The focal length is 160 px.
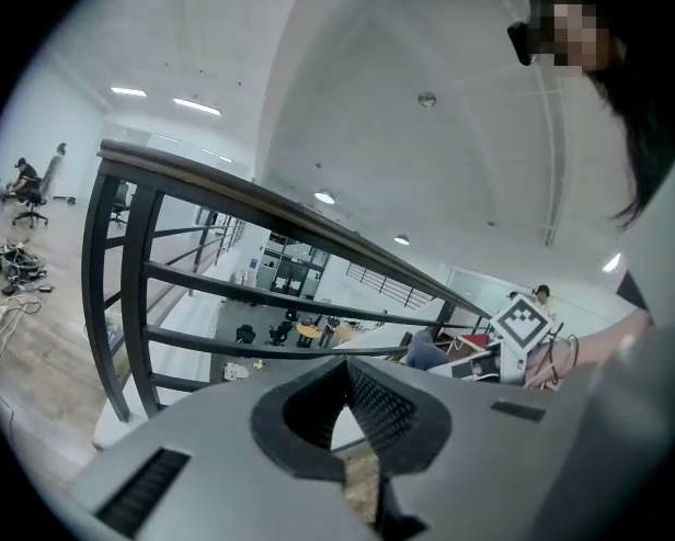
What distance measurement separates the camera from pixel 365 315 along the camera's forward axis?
64.0 cm

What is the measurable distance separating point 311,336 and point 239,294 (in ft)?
19.603

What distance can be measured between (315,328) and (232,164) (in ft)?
21.144

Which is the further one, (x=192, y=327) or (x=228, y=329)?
(x=228, y=329)

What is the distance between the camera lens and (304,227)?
42.4 centimetres

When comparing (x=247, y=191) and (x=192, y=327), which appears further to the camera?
(x=192, y=327)

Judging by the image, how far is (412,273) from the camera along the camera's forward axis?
2.275 feet

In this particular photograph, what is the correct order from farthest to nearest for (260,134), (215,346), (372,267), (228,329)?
1. (228,329)
2. (260,134)
3. (372,267)
4. (215,346)

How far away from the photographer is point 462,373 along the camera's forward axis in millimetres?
174

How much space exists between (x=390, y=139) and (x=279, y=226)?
315.1cm

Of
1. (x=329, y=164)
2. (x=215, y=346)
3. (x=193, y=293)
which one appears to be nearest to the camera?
(x=215, y=346)

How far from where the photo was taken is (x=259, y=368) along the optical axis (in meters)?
3.363

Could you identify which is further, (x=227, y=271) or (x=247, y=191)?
(x=227, y=271)

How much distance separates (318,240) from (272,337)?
576.7cm

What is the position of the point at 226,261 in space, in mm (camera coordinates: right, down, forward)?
(-2301, -187, 3089)

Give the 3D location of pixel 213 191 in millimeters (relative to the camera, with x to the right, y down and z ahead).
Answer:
(-277, -176, 302)

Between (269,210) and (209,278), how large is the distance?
227 mm

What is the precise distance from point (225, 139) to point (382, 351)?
236.58 inches

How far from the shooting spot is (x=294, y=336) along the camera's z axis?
6587 mm

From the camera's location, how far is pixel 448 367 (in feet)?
0.627

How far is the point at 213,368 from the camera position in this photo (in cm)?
296.9

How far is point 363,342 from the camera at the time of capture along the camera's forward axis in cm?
296.7

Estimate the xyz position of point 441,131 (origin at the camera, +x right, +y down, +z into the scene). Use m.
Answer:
(1.484, -2.045, 1.746)
